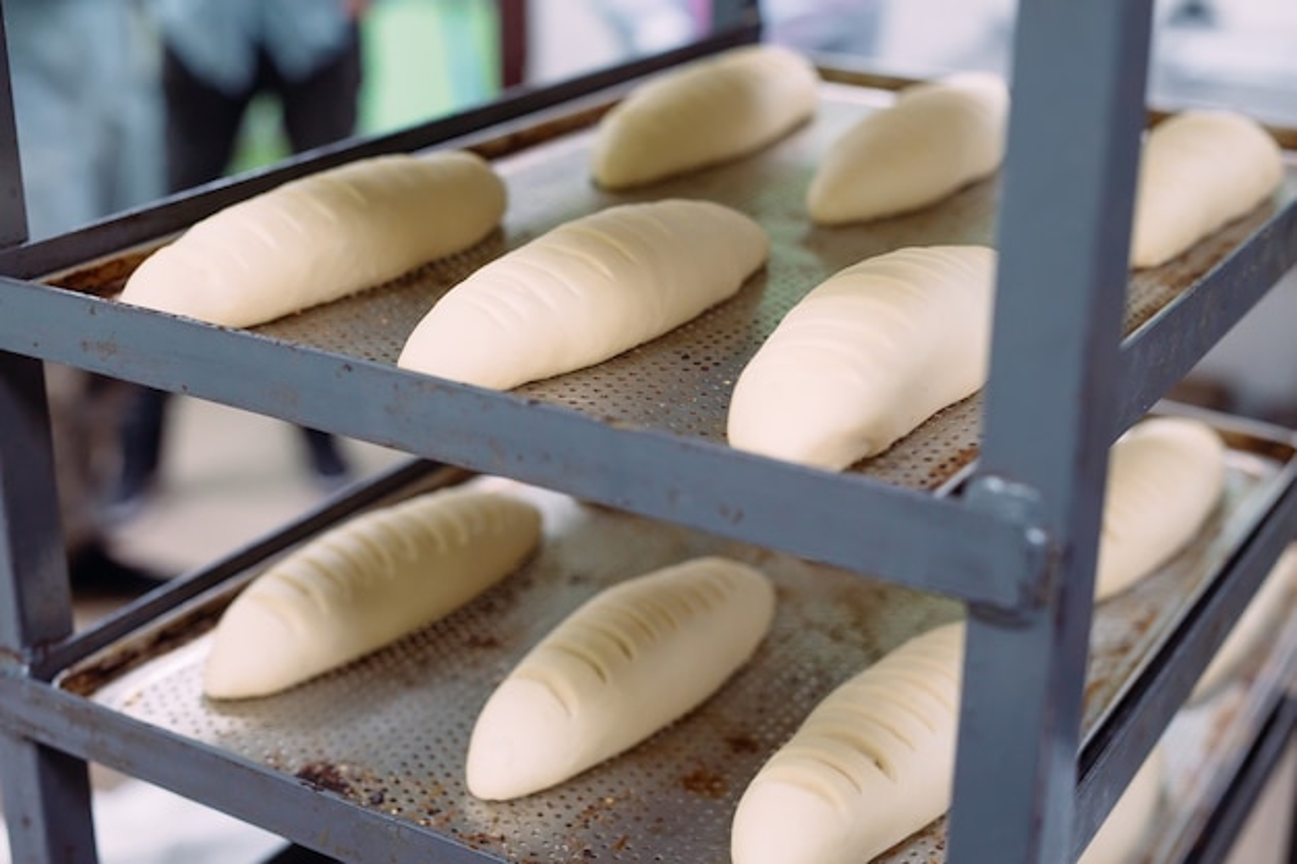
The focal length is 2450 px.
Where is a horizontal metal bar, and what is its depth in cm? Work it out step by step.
Location: (226, 566)
Edges: (32, 666), (434, 463)
Size in the image = √((434 - 32)² + (666 - 463)²) = 450 px
Actual size ≈ 27.2 cm
Distance from the camera = focal length · actual size / size in the image = 2450 · 27.2 / 450 = 148.1 cm
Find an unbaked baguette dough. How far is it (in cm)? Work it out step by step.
Location: (320, 239)
Edges: (121, 297), (502, 185)
Size in the image = √((502 - 121)² + (297 - 185)²) = 397 px
Actual size ≈ 21.4 cm
Distance from the camera = focal length · actual size / size in the image = 2450 · 21.4 / 397 = 132.1 cm
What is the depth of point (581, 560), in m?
1.623
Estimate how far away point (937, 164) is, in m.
1.549
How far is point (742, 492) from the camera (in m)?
1.059
